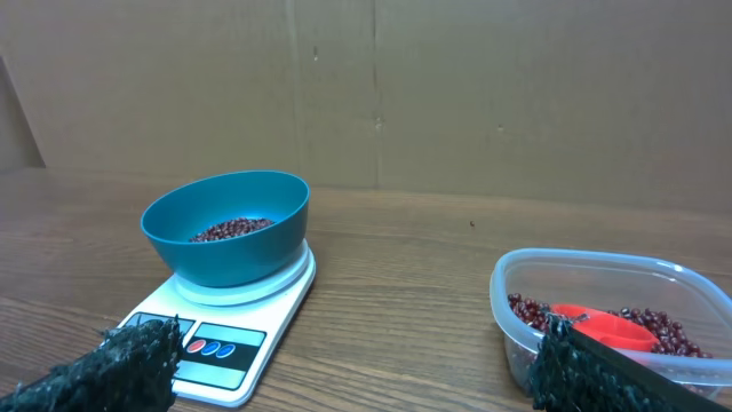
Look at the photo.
Q: To push the blue bowl seen at (253, 193) off the farther of the photo's left and right edges, which side of it do I poke, left or right?
A: left
Q: If this photo were flipped vertically, which side would the blue bowl seen at (253, 193) be on, right or left?
A: left
